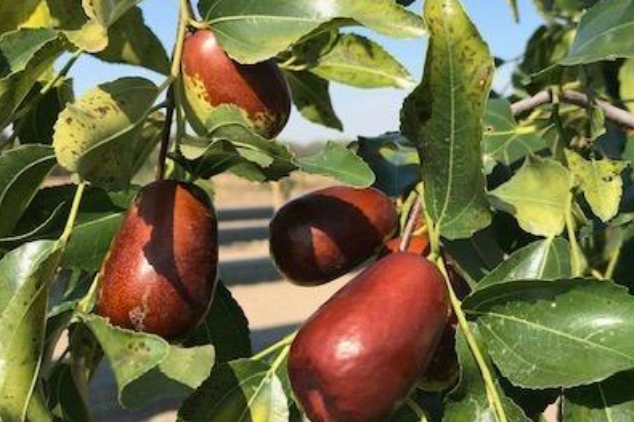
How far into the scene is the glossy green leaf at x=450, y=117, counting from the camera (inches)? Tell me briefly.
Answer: Maybe 12 in.
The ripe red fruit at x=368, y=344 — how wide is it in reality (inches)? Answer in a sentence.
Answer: I'd put it at 1 in.
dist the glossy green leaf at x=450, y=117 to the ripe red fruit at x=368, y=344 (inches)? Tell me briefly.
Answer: roughly 2 in
